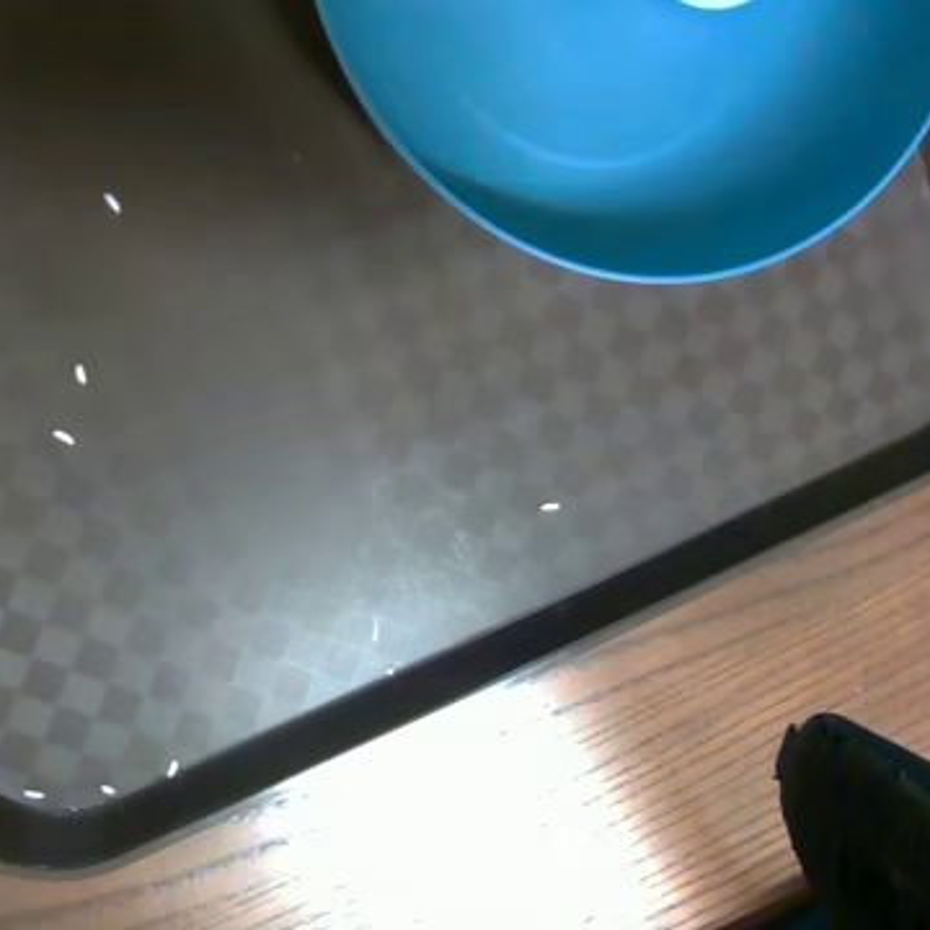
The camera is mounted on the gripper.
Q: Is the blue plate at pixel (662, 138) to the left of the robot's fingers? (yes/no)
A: no
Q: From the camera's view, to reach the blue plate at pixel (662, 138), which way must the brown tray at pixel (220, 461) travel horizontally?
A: right
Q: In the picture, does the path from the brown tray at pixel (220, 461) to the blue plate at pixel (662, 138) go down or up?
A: up
